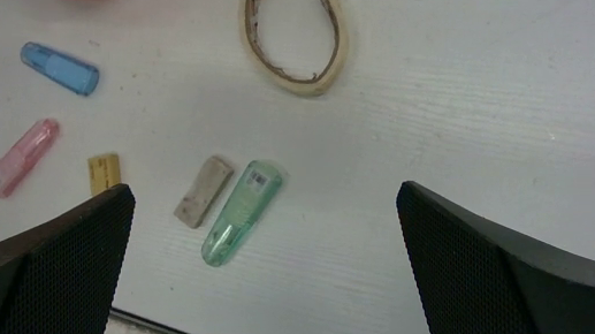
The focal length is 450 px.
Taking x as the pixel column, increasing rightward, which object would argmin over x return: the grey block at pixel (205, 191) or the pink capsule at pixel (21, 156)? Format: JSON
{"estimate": "the pink capsule"}
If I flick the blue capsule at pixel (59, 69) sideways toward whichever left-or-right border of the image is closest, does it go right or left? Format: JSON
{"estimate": "left"}
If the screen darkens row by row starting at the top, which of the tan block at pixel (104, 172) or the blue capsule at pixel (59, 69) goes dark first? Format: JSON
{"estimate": "the blue capsule"}
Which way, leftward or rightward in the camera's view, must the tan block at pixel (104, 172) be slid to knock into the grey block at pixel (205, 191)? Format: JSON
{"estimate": "rightward"}
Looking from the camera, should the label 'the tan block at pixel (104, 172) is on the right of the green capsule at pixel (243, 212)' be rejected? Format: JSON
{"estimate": "yes"}
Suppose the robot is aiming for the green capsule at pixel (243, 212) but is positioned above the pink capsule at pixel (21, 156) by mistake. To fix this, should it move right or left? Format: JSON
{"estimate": "right"}
